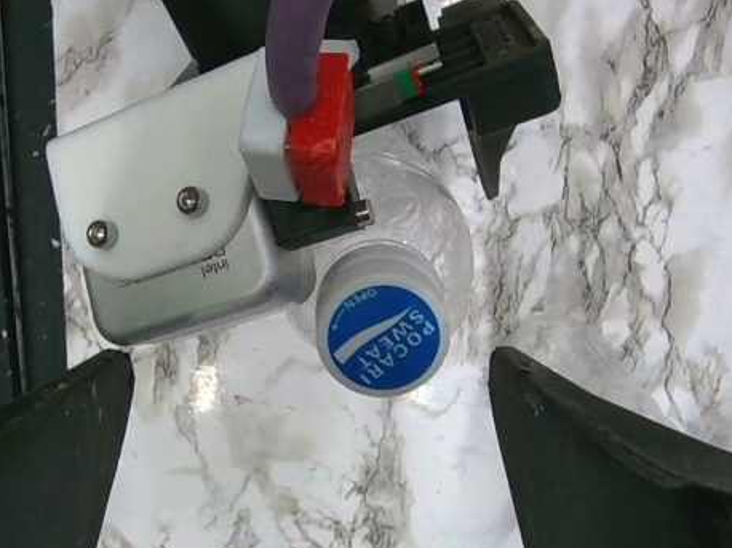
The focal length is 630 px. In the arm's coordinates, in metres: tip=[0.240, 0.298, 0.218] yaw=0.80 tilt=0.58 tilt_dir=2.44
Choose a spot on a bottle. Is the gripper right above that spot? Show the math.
Bottle: at (384, 309)
Going straight down, the gripper lands at: (339, 209)
Error right in the picture ≈ 0.017 m
Error up in the picture ≈ 0.018 m, ignoring height (the point only appears below the landing spot because of the viewpoint)
Picture right, in the arm's axes = (cos(yaw), sin(yaw)) = (cos(0.80), sin(0.80)) = (0.697, 0.717)
Picture up, in the arm's axes = (-sin(yaw), cos(yaw)) = (-0.717, 0.697)
Move = error right * picture right + error up * picture up = 0.017 * (0.697, 0.717) + 0.018 * (-0.717, 0.697) = (-0.001, 0.025) m
Target = tip + move = (0.240, 0.298) + (-0.001, 0.025) = (0.239, 0.323) m
Distance to move = sqrt((-0.001)^2 + 0.025^2) = 0.025 m
Lined up (within 0.02 m)? 0.025 >= 0.02, so no
